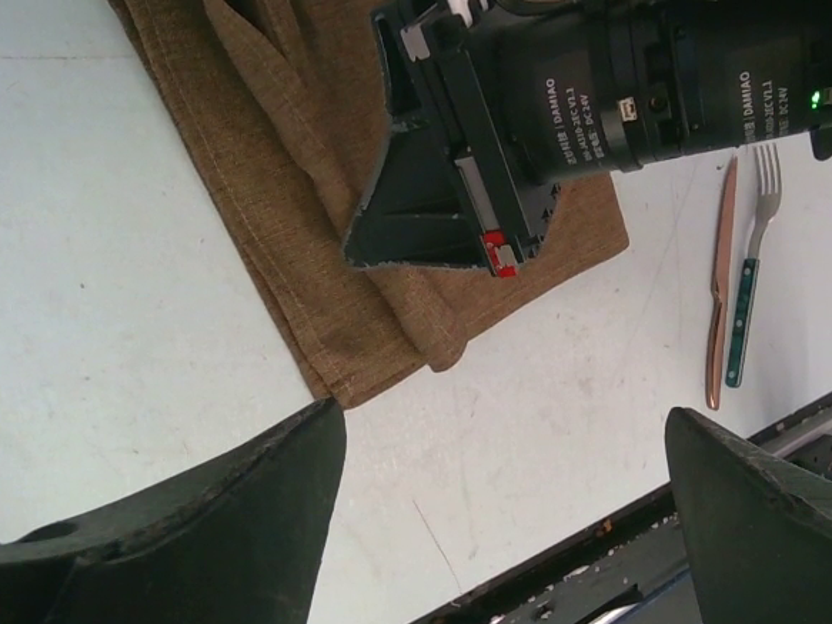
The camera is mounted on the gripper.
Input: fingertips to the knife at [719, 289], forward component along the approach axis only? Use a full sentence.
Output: Moving straight along its axis, the tool tip reaches the level of the knife at [719, 289] after 29 centimeters.
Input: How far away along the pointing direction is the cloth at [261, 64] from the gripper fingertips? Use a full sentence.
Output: Along the tool axis, the cloth at [261, 64] sits beyond the tool tip by 18 centimeters.
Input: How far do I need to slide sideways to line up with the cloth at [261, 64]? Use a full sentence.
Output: In the left-right direction, the cloth at [261, 64] is displaced from the claw by 10 centimeters left.
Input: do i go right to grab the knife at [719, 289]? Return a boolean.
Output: True
